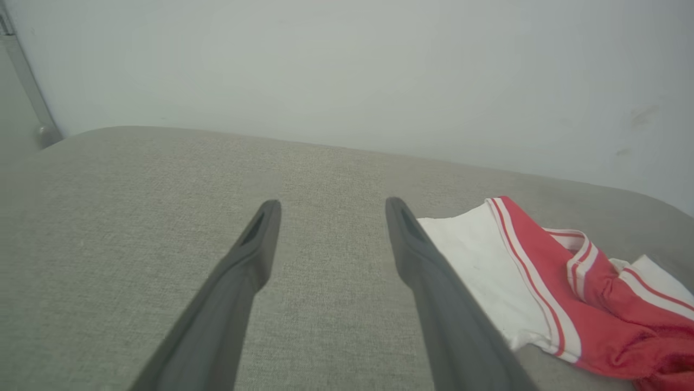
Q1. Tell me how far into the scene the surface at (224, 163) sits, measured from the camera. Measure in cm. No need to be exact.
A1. Roughly 34 cm.

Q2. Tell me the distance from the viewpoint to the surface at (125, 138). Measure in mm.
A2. Roughly 378 mm.

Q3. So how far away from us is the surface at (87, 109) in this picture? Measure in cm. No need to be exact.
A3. Roughly 58 cm.

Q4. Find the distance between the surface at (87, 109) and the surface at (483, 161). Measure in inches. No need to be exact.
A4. Roughly 37 in.

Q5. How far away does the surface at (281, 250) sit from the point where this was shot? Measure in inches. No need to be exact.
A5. Roughly 9 in.

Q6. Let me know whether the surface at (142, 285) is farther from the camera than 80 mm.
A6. Yes.

